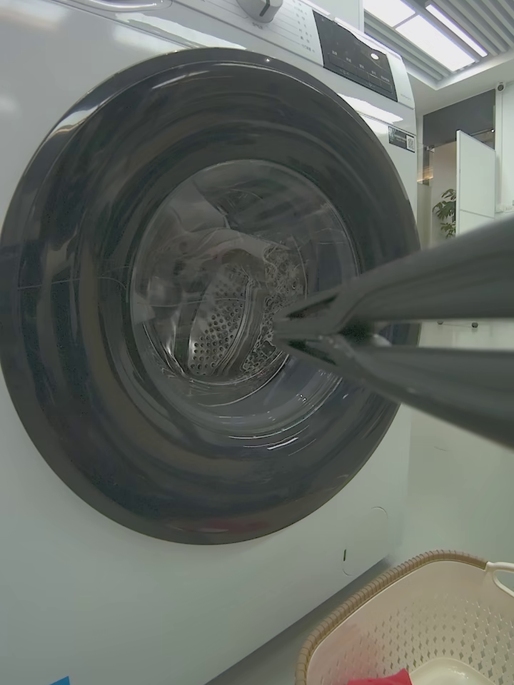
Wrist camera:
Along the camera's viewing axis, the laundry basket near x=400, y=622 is 0.390 m out.
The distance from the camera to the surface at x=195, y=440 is 0.343 m.
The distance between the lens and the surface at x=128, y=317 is 0.307 m.
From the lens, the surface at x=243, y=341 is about 0.410 m away.
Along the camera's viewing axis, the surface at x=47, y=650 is 0.299 m out.
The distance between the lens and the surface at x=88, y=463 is 0.286 m.
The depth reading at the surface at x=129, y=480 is 0.300 m.
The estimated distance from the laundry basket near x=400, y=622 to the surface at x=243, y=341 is 0.377 m.
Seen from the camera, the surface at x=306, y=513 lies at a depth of 0.380 m.
